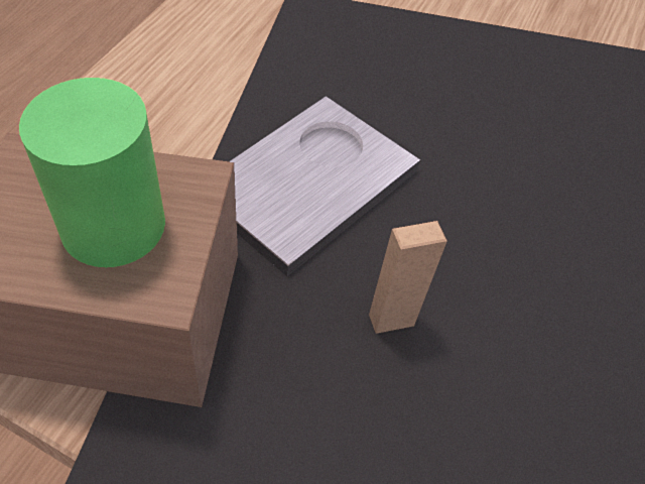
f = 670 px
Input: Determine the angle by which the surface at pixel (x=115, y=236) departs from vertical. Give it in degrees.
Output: 0
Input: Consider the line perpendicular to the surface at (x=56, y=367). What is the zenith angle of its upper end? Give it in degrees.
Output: 90
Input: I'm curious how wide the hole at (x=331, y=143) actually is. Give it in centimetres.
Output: 3.6
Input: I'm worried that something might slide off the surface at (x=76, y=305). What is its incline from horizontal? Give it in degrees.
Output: 0
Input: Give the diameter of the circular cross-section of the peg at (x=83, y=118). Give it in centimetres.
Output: 4.2
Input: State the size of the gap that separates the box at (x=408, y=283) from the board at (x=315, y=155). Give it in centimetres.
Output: 4.3
